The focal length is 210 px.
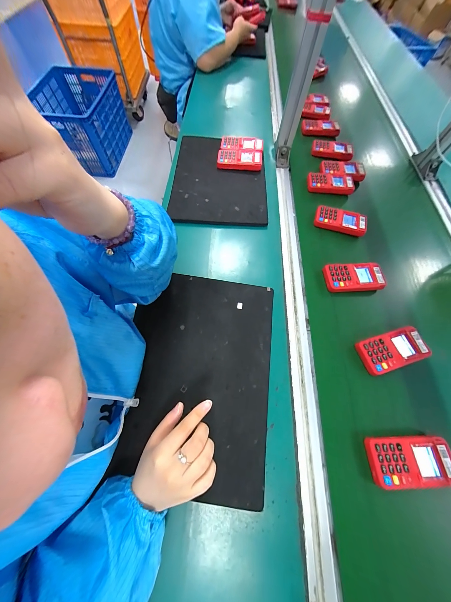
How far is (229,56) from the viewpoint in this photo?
91.0 cm

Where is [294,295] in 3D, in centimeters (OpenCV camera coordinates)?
(14.6, -1.1, 44.0)

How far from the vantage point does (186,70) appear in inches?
36.57

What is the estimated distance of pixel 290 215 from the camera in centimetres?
53.8

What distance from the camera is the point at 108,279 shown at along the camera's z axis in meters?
0.248

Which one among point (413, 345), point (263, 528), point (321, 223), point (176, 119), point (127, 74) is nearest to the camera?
point (263, 528)

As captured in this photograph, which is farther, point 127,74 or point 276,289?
point 127,74

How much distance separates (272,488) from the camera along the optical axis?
0.994ft

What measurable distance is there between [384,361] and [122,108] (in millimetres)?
2495

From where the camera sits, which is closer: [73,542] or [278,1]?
[73,542]

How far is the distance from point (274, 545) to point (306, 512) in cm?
5.8

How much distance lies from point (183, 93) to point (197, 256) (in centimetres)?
96.4

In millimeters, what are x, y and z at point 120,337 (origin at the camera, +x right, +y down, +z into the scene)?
(-151, 53, 299)

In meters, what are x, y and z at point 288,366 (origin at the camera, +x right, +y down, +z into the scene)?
(0.116, 0.120, 0.377)

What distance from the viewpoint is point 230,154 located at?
22.82 inches

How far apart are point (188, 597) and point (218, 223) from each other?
0.609 m

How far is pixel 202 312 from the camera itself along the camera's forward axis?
0.403 m

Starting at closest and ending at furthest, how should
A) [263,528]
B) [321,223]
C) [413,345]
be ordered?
[263,528] → [413,345] → [321,223]

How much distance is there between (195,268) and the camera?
0.572m

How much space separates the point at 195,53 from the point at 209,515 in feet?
4.528

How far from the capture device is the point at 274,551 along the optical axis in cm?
27.6

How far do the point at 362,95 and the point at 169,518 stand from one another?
2.368m
